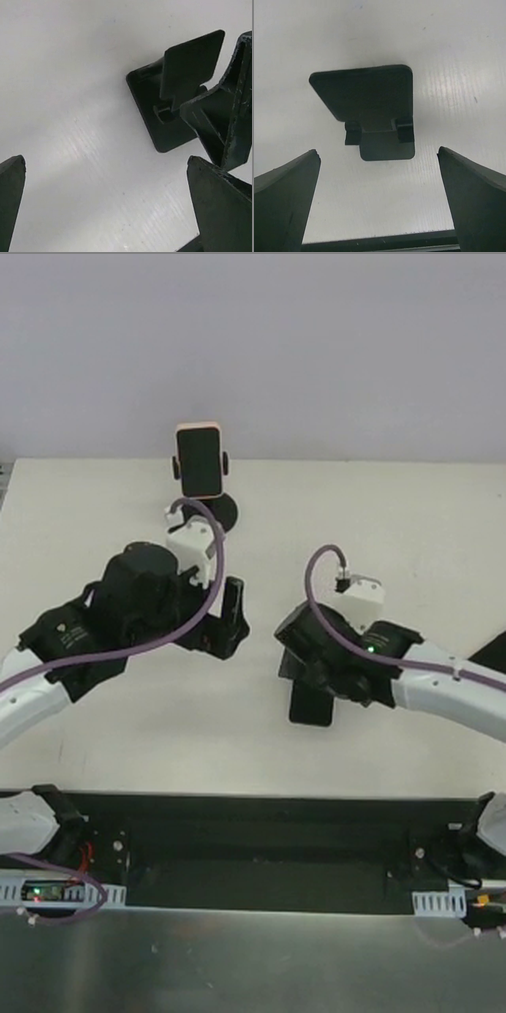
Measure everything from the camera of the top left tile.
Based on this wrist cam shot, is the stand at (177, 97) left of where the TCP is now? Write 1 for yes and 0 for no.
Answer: 0
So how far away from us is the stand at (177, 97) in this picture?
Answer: About 12.9 inches from the camera.
